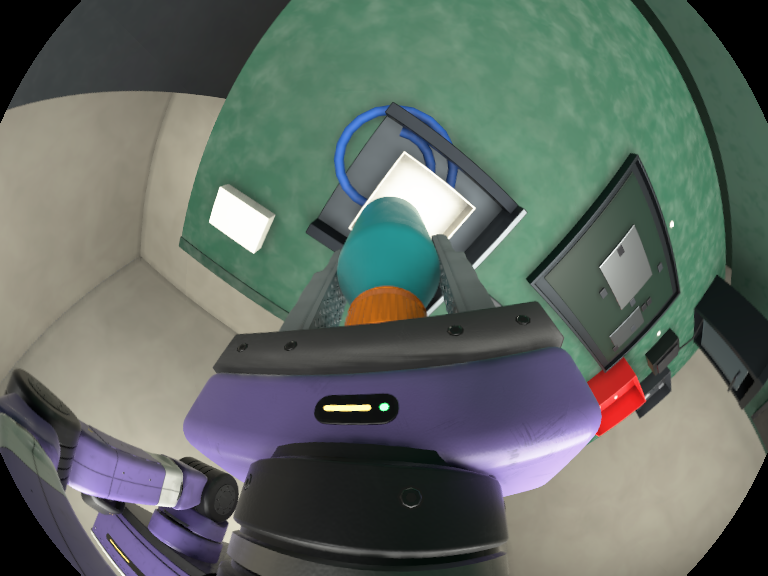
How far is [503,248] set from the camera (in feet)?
1.328

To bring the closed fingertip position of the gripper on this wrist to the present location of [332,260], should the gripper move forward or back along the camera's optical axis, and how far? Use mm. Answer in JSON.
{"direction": "back", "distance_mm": 20}

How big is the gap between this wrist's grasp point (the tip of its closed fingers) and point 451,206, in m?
0.231

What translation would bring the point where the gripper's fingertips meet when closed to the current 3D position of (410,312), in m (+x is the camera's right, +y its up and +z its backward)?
(0.003, -0.032, 0.099)

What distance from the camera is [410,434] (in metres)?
0.043

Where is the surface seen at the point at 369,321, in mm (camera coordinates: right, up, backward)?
(-5, -11, -79)

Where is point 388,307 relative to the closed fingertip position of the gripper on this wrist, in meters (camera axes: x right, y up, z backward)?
(-0.004, -0.030, 0.100)

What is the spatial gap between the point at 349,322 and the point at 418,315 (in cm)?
2.4

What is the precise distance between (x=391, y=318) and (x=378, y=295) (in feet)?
0.049

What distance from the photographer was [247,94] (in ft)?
0.967

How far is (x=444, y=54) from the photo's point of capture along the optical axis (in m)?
0.253

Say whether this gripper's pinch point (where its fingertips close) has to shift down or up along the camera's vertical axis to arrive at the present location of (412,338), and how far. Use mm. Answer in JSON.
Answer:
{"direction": "down", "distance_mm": 37}

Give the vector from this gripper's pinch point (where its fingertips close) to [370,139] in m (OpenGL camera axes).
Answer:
(-0.026, 0.201, -0.150)

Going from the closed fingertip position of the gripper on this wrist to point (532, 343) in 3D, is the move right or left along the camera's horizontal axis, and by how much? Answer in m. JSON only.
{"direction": "right", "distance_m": 0.033}

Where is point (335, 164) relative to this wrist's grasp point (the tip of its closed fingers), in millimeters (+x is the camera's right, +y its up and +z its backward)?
(-80, 166, -166)

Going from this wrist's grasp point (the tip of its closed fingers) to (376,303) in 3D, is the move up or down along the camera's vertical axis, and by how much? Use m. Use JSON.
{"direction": "down", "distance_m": 0.029}

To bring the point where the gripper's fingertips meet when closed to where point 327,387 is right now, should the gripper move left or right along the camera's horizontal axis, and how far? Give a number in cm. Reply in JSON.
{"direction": "left", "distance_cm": 1.9}

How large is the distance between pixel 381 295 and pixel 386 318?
0.046ft

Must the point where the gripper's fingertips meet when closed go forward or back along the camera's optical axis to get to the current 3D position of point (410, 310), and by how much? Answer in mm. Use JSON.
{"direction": "back", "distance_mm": 98}

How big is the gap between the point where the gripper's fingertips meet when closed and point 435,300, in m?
0.240
